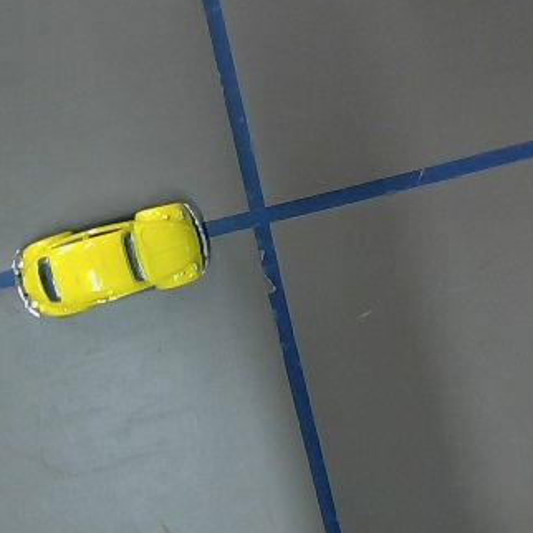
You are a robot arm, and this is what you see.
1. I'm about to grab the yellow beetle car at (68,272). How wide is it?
Just about 4.3 centimeters.
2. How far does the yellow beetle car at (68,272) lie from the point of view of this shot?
Looks like 42.9 centimeters.
